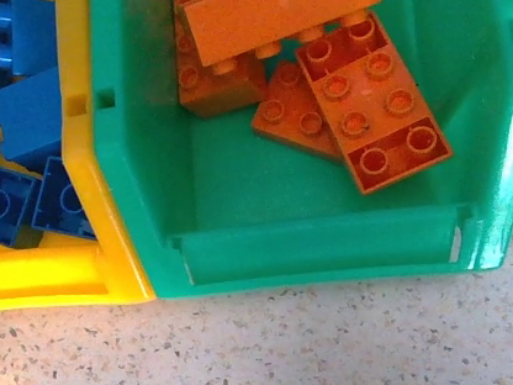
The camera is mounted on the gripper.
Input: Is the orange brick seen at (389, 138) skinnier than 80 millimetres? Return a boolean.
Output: true
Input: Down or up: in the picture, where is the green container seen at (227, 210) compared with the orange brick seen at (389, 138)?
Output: down
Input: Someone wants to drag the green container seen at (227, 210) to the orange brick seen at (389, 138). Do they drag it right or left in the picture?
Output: right
